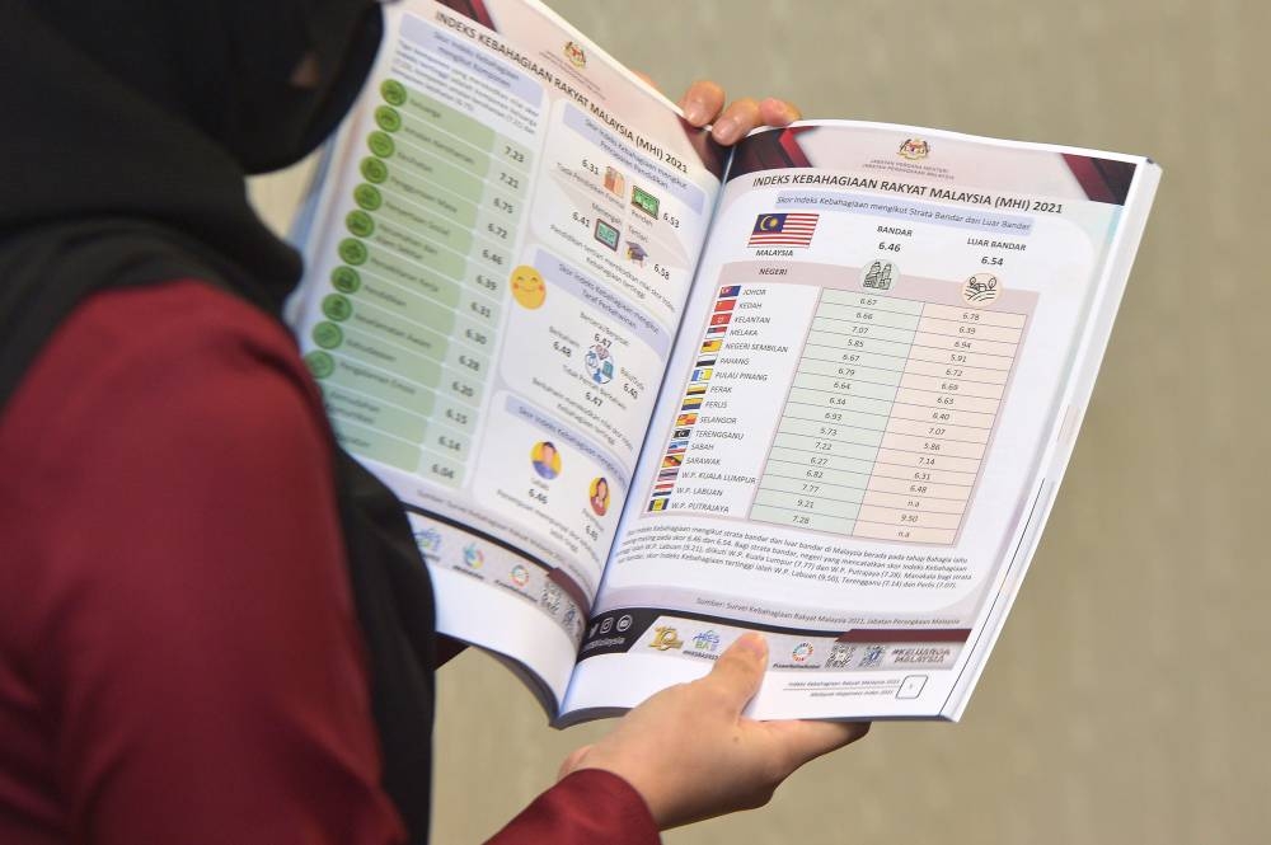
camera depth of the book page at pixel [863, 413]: 40.3 inches
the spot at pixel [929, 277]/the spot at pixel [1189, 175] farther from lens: the spot at pixel [1189, 175]
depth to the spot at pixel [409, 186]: 39.3 inches
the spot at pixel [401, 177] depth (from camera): 39.2 inches
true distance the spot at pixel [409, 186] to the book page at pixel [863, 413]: 10.0 inches
